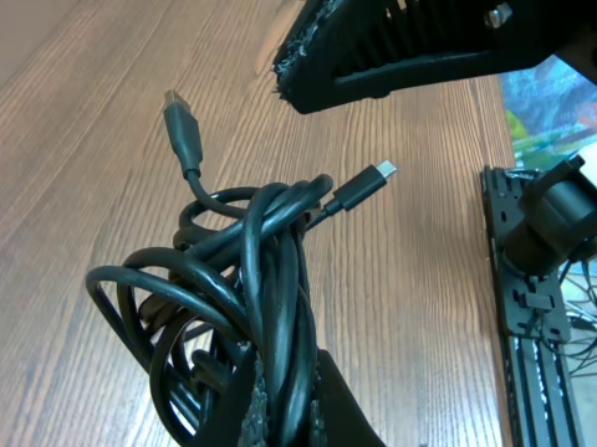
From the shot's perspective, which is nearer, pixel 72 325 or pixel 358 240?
pixel 72 325

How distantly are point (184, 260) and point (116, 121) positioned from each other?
0.58 metres

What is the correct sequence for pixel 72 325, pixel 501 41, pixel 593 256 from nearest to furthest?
pixel 501 41, pixel 593 256, pixel 72 325

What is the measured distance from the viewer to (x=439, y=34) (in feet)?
0.37

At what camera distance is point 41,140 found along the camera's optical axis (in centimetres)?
57.1

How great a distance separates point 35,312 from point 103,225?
12.4 centimetres

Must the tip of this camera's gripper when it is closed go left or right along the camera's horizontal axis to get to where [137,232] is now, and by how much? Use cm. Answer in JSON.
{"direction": "left", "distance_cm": 19.8}

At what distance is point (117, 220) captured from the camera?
1.663 ft

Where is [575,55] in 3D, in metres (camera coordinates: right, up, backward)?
(0.078, 0.047, -0.113)

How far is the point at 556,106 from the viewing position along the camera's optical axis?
37.32 inches

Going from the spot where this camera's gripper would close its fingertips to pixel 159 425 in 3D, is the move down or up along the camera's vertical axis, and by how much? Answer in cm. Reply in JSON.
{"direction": "down", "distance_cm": 16.0}

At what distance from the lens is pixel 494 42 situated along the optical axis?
0.370 ft

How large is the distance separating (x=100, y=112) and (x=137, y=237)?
24.2 centimetres

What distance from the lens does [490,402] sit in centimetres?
41.6

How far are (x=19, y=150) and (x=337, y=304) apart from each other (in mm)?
486

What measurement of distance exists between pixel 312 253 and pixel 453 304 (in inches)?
6.93

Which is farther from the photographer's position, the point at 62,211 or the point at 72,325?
the point at 62,211

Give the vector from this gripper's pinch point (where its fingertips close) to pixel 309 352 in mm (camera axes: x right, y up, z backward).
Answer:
(4, 8, 15)

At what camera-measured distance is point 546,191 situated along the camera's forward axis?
37.6 centimetres

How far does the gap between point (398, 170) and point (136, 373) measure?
1.387ft

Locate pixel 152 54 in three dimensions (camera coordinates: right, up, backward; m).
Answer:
(-0.254, 0.294, -0.696)

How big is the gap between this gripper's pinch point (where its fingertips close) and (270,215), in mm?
37

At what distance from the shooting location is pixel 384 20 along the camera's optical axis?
4.23 inches

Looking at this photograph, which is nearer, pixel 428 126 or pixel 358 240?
pixel 358 240

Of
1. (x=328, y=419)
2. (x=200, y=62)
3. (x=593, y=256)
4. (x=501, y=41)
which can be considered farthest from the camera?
(x=200, y=62)

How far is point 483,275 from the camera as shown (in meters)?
0.50

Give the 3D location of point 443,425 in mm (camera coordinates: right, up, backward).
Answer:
(145, -202, -402)
